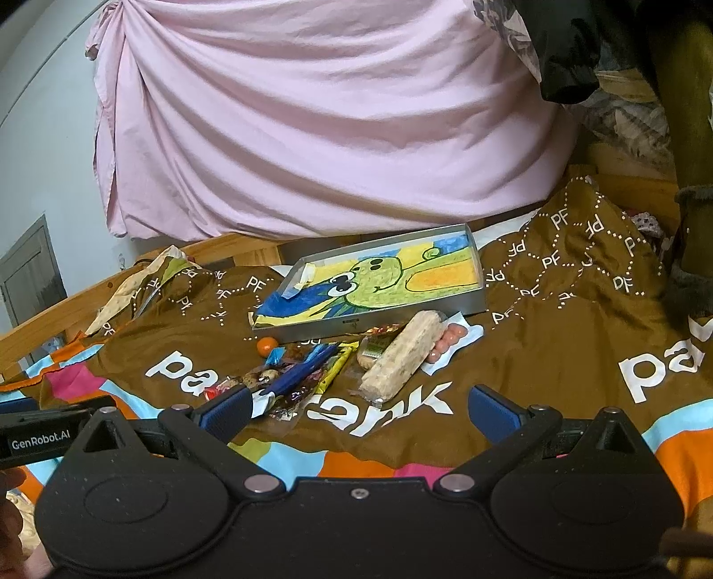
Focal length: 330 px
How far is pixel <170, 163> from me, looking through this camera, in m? 0.686 m from the camera.
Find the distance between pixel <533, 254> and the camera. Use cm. About 47.6 cm.
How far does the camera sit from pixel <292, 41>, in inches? I'd say 21.7 in.
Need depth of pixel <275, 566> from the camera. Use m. Close to 0.036 m.
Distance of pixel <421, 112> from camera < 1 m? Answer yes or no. yes
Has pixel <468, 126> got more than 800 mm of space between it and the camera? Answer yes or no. no
